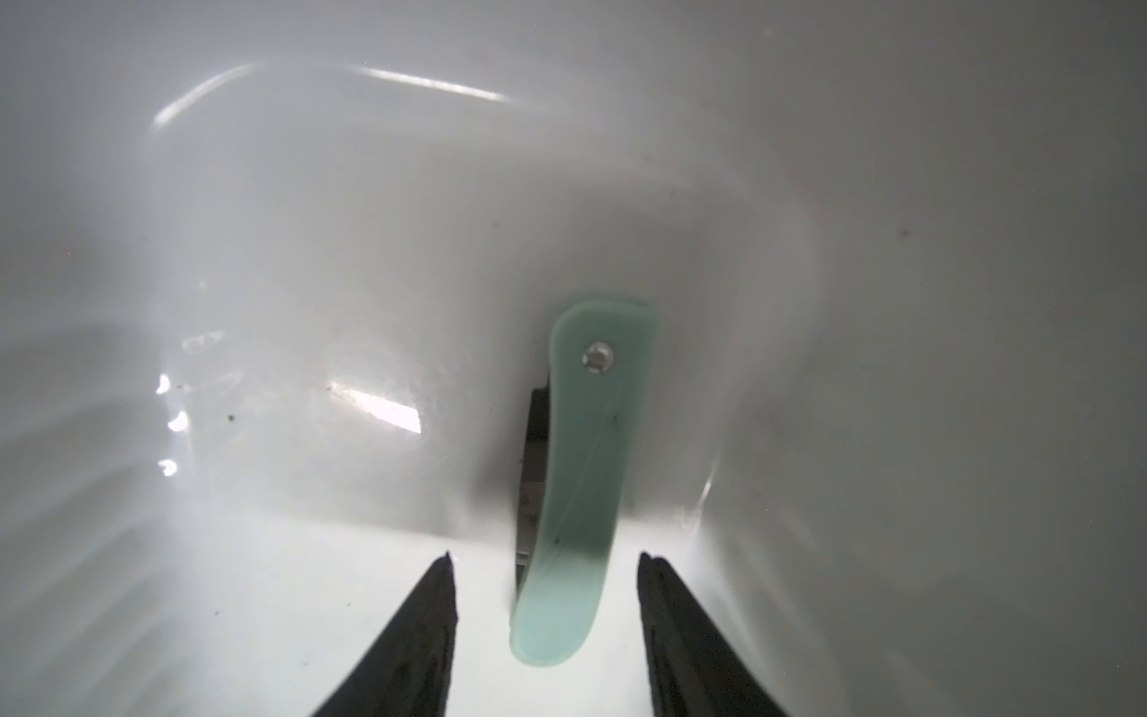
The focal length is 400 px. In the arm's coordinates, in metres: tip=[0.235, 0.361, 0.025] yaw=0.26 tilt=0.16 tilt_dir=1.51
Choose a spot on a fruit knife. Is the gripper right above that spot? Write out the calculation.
Fruit knife: at (577, 484)
Where the gripper would land: (559, 575)
Gap right in the image ≈ 0.003 m
Gap up in the image ≈ 0.023 m
Image right, in the arm's axes = (cos(yaw), sin(yaw)) = (cos(0.26), sin(0.26)) = (0.966, 0.257)
Image up, in the arm's axes = (-sin(yaw), cos(yaw)) = (-0.257, 0.966)
Move = gap right × image right + gap up × image up = 0.003 × (0.966, 0.257) + 0.023 × (-0.257, 0.966) = (-0.003, 0.023) m
Goal = tip + move = (0.235, 0.361) + (-0.003, 0.023) = (0.232, 0.384) m
Distance to move = √((-0.003)² + 0.023²) = 0.023 m
Lined up (within 0.02 m)? 0.023 ≥ 0.02, so no
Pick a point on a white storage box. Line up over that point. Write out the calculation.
White storage box: at (279, 260)
Where the gripper would land: (559, 575)
Gap right in the image ≈ -0.053 m
Gap up in the image ≈ 0.070 m
Image right, in the arm's axes = (cos(yaw), sin(yaw)) = (cos(0.26), sin(0.26)) = (0.966, 0.257)
Image up, in the arm's axes = (-sin(yaw), cos(yaw)) = (-0.257, 0.966)
Move = gap right × image right + gap up × image up = -0.053 × (0.966, 0.257) + 0.070 × (-0.257, 0.966) = (-0.069, 0.054) m
Goal = tip + move = (0.235, 0.361) + (-0.069, 0.054) = (0.166, 0.415) m
Distance to move = √((-0.069)² + 0.054²) = 0.088 m
Already lined up (within 0.02 m)? 0.088 ≥ 0.02, so no
